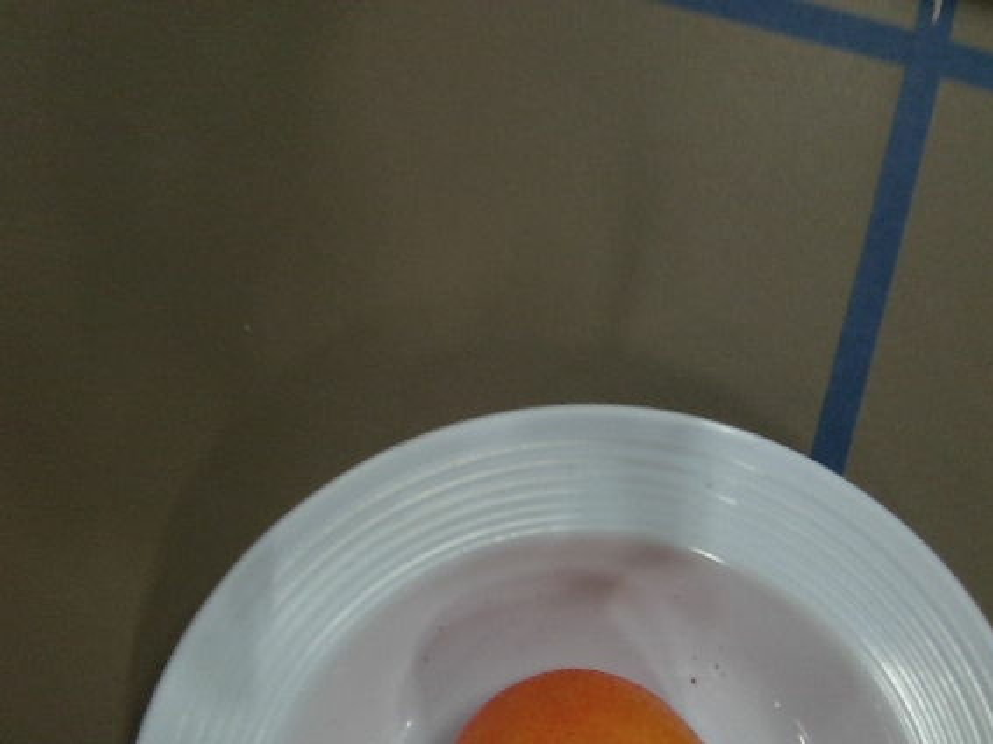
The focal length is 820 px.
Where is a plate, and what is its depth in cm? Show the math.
Pixel: (357, 599)
Edge pixels: (193, 623), (986, 623)
Size in the image = 986 - 193 = 793 px
True size ~ 18.2 cm
Depth = focal length * true size / size in the image = 820 * 18.2 / 793 = 18.8 cm
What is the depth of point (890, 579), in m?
0.188
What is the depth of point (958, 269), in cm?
22.2
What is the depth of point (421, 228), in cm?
22.1
